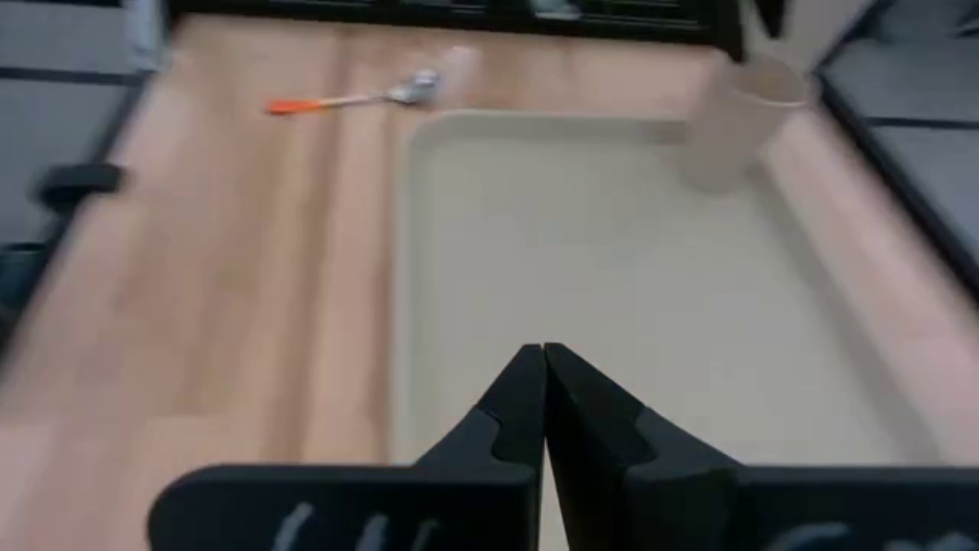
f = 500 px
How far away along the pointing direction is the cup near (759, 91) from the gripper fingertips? 33.9 centimetres ahead.
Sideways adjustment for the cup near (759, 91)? About 21.1 centimetres to the right, I think.
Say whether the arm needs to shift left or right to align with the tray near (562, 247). Right, judging by the image.
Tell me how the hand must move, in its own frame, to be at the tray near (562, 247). It's 4.6 centimetres to the right, 6.0 centimetres down and 28.2 centimetres forward in the gripper's frame.
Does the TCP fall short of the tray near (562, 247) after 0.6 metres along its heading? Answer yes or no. no
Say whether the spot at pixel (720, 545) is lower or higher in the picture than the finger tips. The spot at pixel (720, 545) is lower in the picture.
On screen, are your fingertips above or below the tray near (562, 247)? The fingertips appear below the tray near (562, 247) in the photo.
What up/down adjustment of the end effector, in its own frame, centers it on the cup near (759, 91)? The up/down offset of the cup near (759, 91) from the tool axis, in the tool frame, is 5.7 centimetres up.
